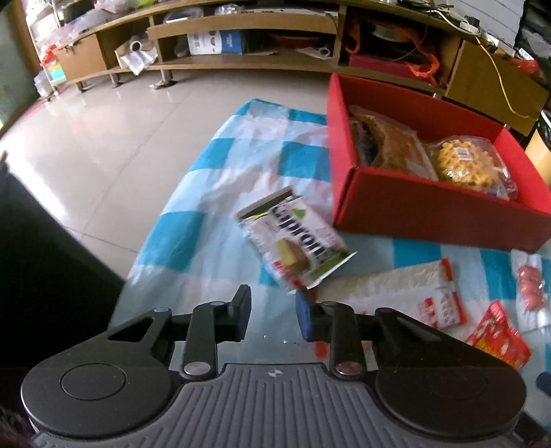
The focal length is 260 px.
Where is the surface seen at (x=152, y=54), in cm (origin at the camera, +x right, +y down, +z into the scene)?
(-50.6, -73.4, 77.7)

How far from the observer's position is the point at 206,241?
203 mm

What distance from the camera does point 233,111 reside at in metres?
0.764

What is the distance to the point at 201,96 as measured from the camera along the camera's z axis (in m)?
0.830

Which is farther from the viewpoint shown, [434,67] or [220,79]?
[220,79]

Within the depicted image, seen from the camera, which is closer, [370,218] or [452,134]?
[370,218]

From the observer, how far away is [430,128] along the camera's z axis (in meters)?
0.275

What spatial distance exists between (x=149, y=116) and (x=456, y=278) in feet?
3.236

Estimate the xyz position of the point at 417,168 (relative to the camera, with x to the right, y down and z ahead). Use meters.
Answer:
(0.130, -0.059, 0.203)

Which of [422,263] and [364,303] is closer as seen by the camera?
[364,303]

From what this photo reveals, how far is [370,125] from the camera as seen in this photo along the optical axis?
0.740ft

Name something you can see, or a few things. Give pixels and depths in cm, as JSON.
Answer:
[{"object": "red box", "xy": [430, 214], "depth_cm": 17.2}, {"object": "blue-and-white checked cloth", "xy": [220, 192], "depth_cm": 22.7}, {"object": "white Capron snack packet", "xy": [295, 243], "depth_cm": 18.4}, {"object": "long brown pastry pack", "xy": [393, 145], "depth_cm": 20.2}]

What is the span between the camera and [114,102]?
2.929 ft

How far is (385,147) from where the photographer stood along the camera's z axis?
0.652ft

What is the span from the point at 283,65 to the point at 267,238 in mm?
781

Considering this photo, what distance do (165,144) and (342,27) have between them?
0.657 metres

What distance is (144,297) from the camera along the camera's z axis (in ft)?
0.579

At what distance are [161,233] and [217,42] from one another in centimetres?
89.4
